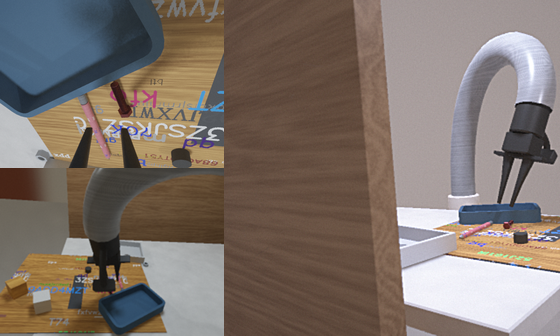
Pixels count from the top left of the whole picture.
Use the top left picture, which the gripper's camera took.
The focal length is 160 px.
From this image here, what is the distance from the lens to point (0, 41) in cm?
14.0

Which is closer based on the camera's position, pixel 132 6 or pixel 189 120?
pixel 132 6

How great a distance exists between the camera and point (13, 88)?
17.0 centimetres

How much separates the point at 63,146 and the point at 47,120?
65 millimetres

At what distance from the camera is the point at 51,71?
0.500 ft

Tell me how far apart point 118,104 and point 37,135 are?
164 millimetres

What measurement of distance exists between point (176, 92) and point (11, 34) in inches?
5.86

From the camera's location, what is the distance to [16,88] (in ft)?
0.56

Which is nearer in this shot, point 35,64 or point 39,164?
point 35,64

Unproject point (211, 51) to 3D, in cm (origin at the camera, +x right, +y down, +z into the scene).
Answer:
(7.1, -2.4, 11.7)

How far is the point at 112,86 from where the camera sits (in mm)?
143

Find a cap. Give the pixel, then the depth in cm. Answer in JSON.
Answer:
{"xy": [181, 158], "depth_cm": 19.2}

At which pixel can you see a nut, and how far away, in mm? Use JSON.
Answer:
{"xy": [42, 154], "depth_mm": 275}

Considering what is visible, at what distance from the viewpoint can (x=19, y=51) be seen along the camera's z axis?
14.3 cm

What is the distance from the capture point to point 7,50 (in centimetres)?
14.5

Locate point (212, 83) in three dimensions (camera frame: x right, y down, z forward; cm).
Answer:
(8.3, 0.0, 13.5)

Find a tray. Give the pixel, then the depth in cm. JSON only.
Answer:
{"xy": [71, 48], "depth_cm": 13.3}

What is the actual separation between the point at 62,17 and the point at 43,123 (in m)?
0.15

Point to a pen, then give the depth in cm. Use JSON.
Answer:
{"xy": [93, 124], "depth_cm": 18.7}

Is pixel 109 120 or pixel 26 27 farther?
pixel 109 120

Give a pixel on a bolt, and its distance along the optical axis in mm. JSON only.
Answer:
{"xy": [120, 101], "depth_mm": 152}

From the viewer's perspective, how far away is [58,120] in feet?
0.68
